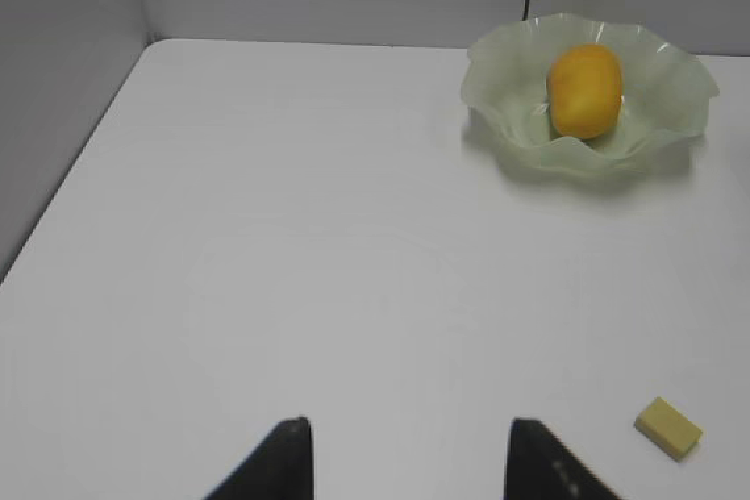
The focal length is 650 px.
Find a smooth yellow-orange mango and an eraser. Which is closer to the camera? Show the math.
Smooth yellow-orange mango: pixel (584, 79), depth ~ 55.3 cm
Eraser: pixel (661, 421), depth ~ 38.4 cm
Depths: 38.4 < 55.3
Closer to the camera: eraser
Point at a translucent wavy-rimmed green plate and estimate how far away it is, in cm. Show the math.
Location: (670, 88)
Edge pixels: (466, 77), (706, 116)
Apparent span = sqrt((706 - 466)**2 + (116 - 77)**2) = 243 px
Actual span ~ 19.6 cm
Depth = focal length * actual span / apparent span = 650 * 19.6 / 243 = 52.4 cm
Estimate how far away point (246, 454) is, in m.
0.381
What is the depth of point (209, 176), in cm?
54.9
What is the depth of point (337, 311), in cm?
45.2
